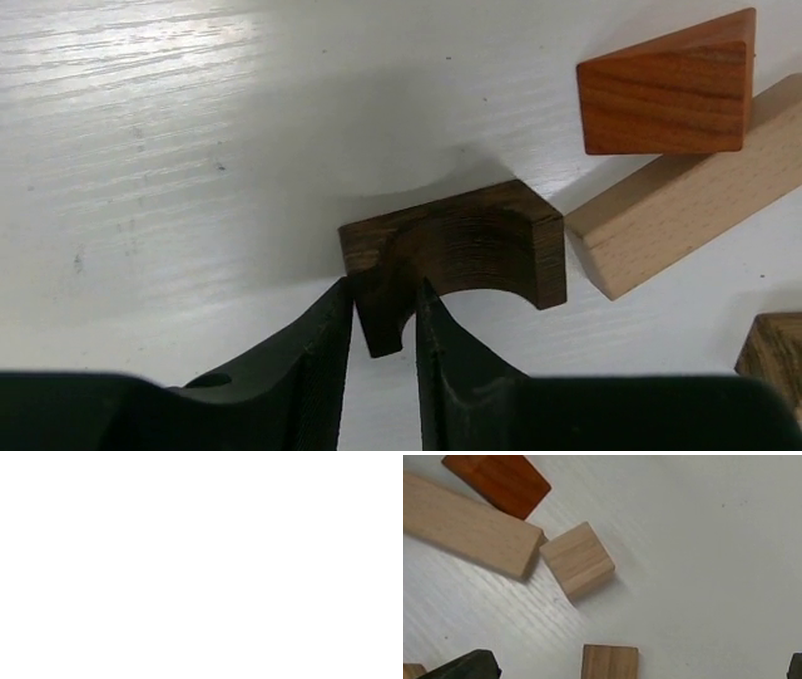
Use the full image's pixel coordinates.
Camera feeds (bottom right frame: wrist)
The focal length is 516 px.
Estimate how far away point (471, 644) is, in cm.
28.4
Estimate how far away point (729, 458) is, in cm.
31.8
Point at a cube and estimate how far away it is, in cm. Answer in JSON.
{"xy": [578, 561], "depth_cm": 26.8}
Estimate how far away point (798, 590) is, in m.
0.312
